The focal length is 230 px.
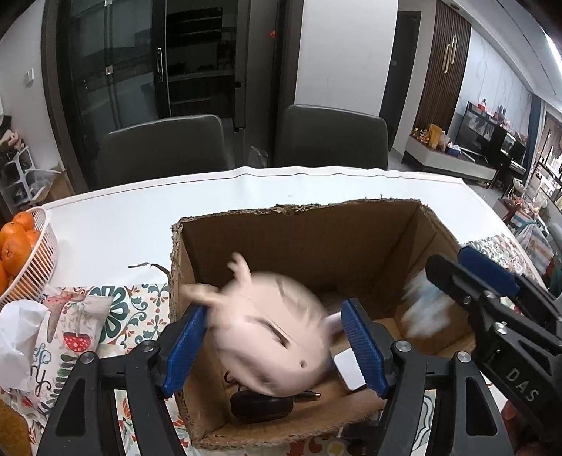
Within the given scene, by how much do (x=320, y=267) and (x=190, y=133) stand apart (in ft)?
1.525

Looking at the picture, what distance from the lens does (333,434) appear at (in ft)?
0.516

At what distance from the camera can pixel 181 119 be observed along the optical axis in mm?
488

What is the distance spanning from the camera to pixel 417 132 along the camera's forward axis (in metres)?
2.159

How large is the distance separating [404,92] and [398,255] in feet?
9.729

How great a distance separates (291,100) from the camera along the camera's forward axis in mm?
1155

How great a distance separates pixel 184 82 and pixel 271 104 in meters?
1.903

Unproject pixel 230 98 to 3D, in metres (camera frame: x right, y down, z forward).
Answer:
(-0.656, -1.734, 2.636)

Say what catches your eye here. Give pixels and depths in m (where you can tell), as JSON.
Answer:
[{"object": "tissue pack", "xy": [14, 335]}, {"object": "brown cardboard box", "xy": [300, 220], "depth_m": 0.180}, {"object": "pink deer-shaped round toy", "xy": [274, 342]}]

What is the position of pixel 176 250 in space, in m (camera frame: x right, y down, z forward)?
(-0.067, 0.014, 0.134)

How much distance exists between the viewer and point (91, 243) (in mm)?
314

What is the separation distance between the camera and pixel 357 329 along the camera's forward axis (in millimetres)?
90

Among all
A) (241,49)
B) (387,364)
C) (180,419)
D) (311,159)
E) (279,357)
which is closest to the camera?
(387,364)

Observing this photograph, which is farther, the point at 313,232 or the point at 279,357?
the point at 313,232

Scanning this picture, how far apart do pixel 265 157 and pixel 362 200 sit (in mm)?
1496

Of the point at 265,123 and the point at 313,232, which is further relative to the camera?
the point at 265,123

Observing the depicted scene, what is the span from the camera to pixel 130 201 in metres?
0.408

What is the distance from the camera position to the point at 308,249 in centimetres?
20.8
